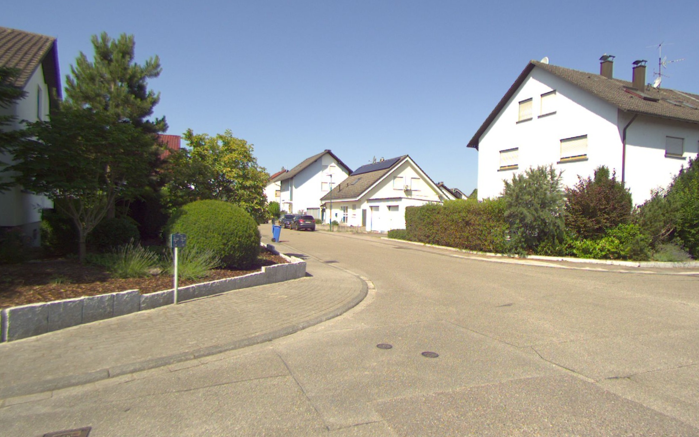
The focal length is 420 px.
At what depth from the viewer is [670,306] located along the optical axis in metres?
7.53

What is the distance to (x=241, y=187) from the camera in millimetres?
12520

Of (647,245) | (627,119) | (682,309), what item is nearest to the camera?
(682,309)

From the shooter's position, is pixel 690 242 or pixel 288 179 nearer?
pixel 690 242

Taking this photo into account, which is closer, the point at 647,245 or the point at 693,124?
the point at 647,245

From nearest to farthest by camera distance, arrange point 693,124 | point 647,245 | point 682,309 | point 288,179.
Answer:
1. point 682,309
2. point 647,245
3. point 693,124
4. point 288,179

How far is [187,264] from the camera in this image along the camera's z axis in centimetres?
818

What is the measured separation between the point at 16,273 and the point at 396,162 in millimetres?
38218

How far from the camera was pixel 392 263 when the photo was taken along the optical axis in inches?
519

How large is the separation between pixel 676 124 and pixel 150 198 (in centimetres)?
2466

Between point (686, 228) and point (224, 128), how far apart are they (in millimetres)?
18822

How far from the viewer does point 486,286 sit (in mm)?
9218

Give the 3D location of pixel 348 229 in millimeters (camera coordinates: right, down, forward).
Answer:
(-39, 893, 35217)

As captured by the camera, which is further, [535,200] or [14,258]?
[535,200]

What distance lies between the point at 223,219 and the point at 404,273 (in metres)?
4.80

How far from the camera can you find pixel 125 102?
1189 centimetres

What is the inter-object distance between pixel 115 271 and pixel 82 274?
0.58 meters

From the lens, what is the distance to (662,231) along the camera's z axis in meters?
18.2

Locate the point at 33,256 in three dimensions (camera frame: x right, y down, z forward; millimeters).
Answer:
(-7948, 910, 10846)

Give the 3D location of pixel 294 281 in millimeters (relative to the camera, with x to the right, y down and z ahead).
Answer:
(-1153, 1281, 8930)

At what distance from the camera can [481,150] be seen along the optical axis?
92.3ft

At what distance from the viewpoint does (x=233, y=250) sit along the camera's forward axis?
924 cm

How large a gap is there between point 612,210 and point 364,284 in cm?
1307
